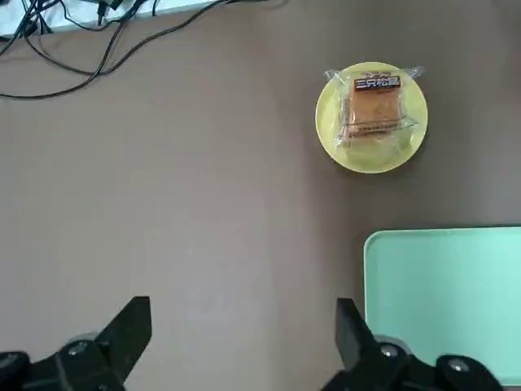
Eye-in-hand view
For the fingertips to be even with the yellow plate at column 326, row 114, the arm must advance 0.409 meters.
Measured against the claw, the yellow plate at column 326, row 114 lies right.
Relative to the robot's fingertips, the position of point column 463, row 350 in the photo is lower.
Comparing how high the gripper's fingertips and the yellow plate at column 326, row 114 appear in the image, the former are lower.
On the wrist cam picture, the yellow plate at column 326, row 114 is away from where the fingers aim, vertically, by 0.147 meters up.
